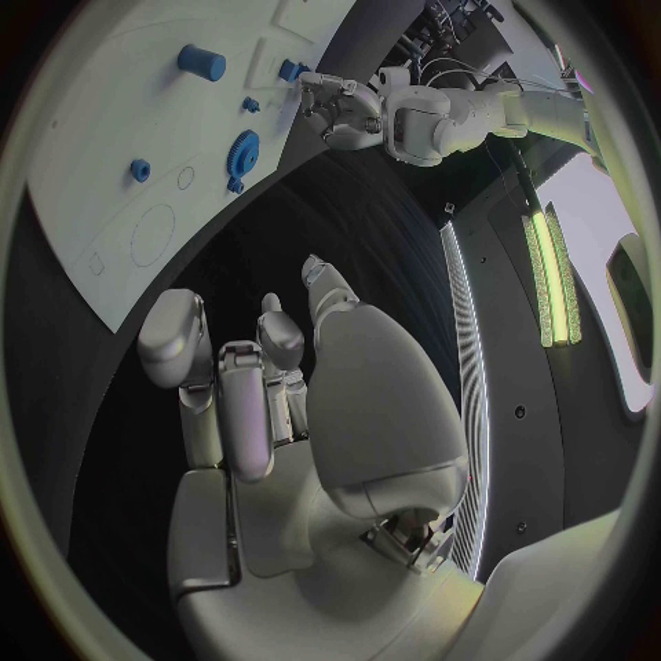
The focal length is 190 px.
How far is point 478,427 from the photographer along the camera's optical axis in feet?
3.77

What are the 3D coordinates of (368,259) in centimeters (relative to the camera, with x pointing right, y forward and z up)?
(25.7, 105.6, 33.7)

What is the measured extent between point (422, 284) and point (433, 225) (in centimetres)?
150.9

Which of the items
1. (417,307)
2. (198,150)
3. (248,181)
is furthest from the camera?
(417,307)

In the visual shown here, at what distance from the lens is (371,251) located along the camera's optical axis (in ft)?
3.60

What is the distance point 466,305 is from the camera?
1.70m

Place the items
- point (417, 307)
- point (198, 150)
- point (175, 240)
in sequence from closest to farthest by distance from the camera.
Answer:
point (198, 150) → point (175, 240) → point (417, 307)

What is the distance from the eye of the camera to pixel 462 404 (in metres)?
1.36

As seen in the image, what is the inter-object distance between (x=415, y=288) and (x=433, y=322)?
11.64 inches

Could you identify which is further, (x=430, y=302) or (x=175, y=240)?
(x=430, y=302)

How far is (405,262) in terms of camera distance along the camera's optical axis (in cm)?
135.7

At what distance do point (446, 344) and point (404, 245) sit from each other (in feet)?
2.67

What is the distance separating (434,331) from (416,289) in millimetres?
320

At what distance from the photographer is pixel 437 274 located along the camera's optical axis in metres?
1.79

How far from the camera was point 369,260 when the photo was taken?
3.486ft

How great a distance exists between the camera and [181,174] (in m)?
0.14

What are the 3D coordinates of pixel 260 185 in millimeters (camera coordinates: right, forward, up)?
(-159, 390, 288)

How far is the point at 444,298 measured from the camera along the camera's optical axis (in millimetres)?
1735

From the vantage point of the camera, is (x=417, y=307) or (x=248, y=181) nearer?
(x=248, y=181)

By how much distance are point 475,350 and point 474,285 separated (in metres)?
0.65

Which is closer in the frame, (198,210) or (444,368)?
(198,210)

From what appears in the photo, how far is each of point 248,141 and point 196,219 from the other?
0.12 meters

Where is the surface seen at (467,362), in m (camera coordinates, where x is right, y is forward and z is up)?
(1.378, 1.472, -0.254)
